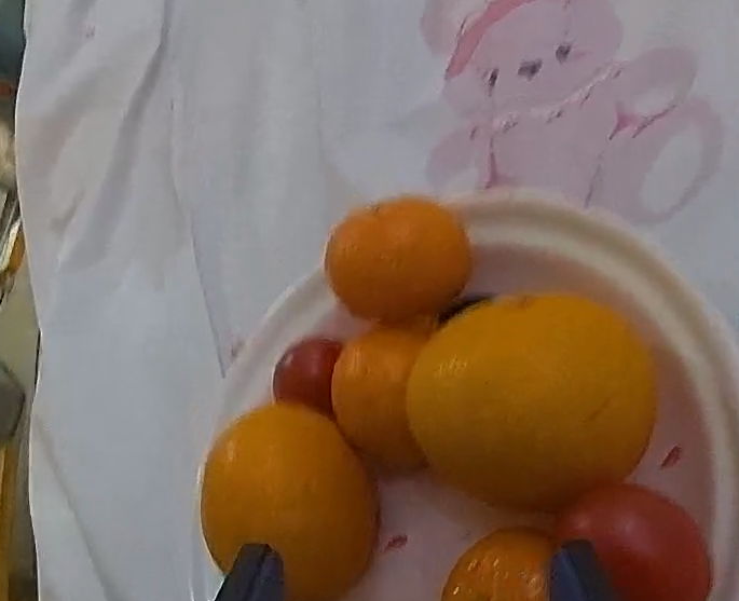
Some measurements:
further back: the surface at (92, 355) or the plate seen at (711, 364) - The surface at (92, 355).
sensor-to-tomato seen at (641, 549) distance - 124 mm.
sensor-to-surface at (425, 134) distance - 259 mm.
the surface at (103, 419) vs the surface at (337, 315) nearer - The surface at (337, 315).
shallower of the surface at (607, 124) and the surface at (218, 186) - The surface at (607, 124).
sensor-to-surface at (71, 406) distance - 313 mm.
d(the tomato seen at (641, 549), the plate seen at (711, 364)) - 50 mm.
